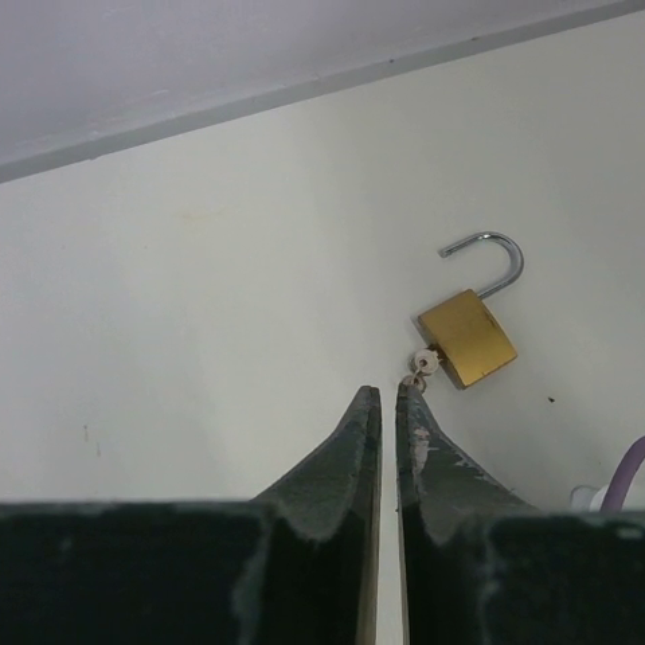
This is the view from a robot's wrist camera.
the brass padlock fingertip range - 11.9 inches
